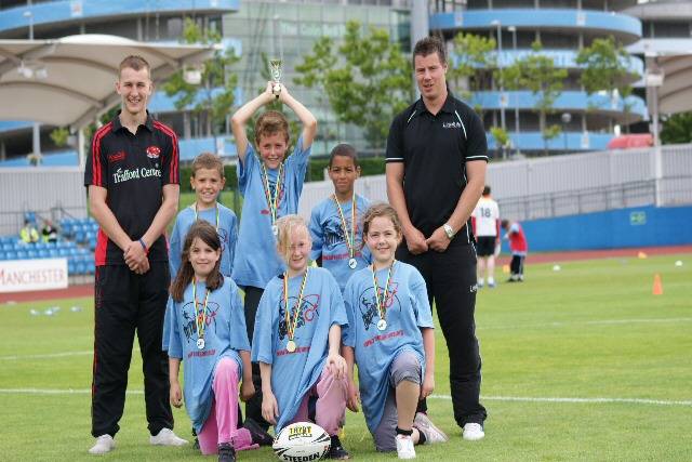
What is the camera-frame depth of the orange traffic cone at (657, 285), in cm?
2293.8
